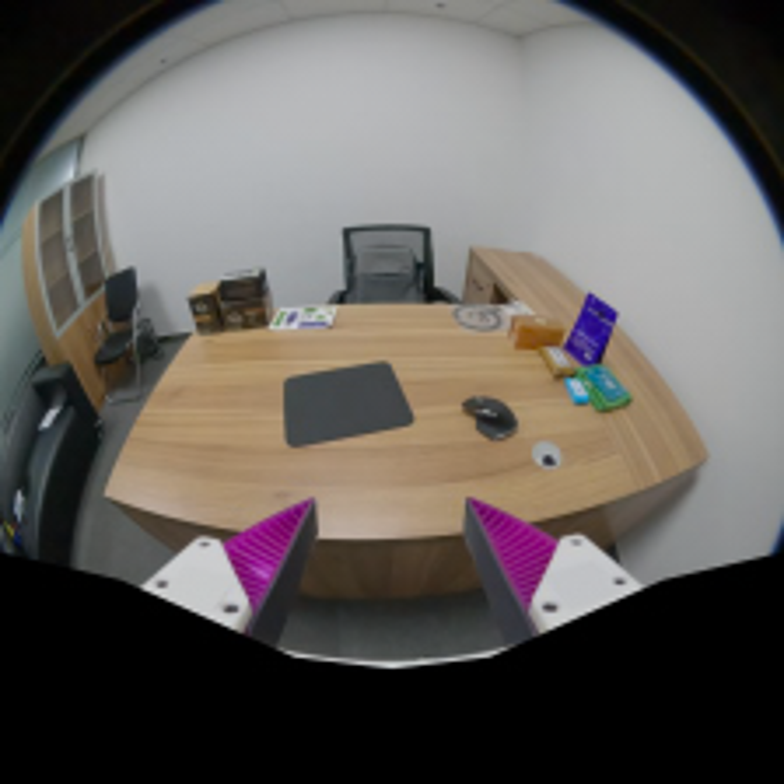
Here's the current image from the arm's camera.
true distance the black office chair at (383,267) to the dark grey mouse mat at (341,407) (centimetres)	86.9
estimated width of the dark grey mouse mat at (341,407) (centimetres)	25.6
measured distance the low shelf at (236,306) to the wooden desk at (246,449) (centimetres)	48.6
